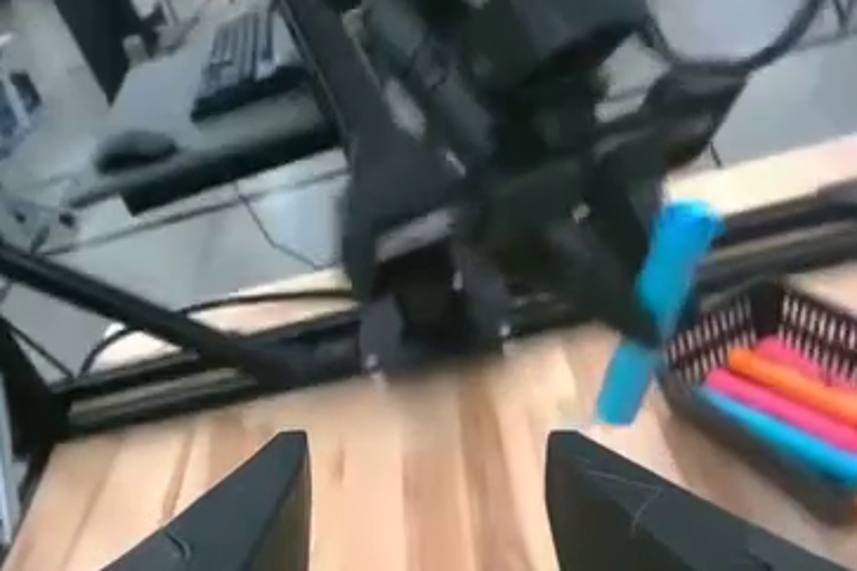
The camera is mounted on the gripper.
Relative to the gripper, the pink marker at (725, 381) is on the right.
In the gripper's forward direction, the gap from the tips to the pink marker at (725, 381) measures thirty-five centimetres.
